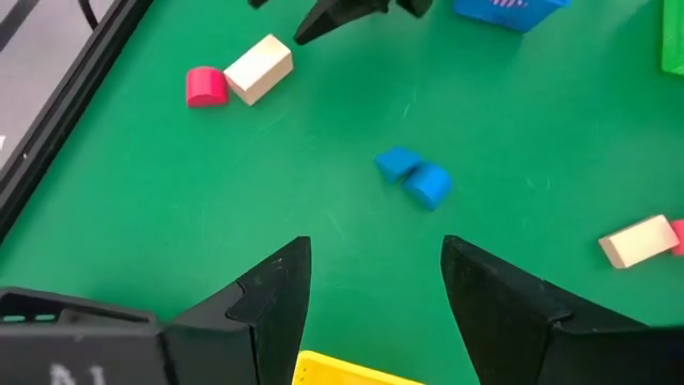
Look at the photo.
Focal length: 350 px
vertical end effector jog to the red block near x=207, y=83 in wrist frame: 0.04m up
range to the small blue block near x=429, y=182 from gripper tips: 0.21m
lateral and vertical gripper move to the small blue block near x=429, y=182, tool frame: 0.06m right, 0.04m down
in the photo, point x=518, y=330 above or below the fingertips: below
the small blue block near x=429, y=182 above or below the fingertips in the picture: above
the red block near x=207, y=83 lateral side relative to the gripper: left
